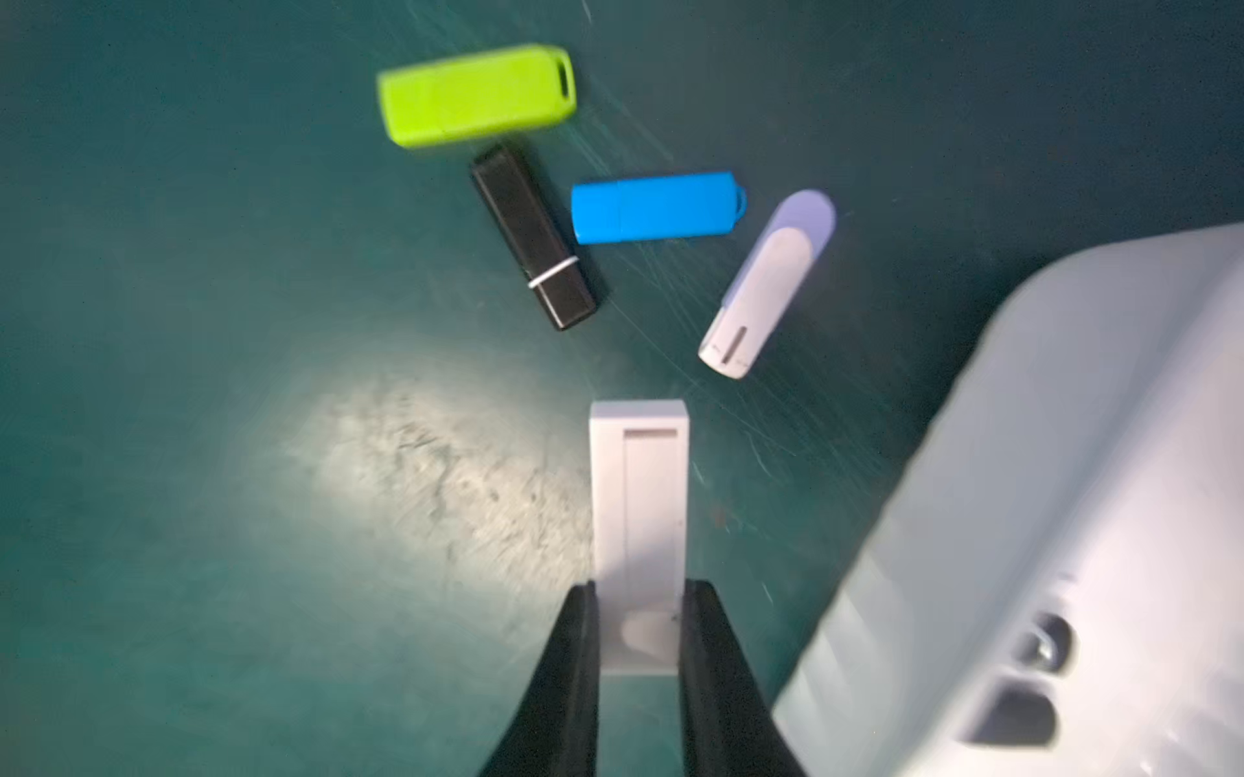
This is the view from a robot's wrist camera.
1. What's the physical length of the green drive at x=477, y=95?
6.0 centimeters
2. What's the physical length of the white usb flash drive at x=638, y=497?
5.2 centimeters
3. Range to the lavender drive at x=768, y=282?
14.3 centimeters
4. Does the width of the black drive at x=535, y=238 exceed 4 centimeters?
no
5. How wide is the lavender drive at x=768, y=282 where the fingers would close on it?
1.9 centimeters
6. Who's farther from the camera here, the black drive at x=535, y=238 or the white usb flash drive at x=638, y=497?
the black drive
7. To grasp the white usb flash drive at x=638, y=497, what opening width is needed?
1.8 centimeters
8. Which would the camera see as farther away: the green drive at x=477, y=95 or the green mat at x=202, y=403?
the green mat
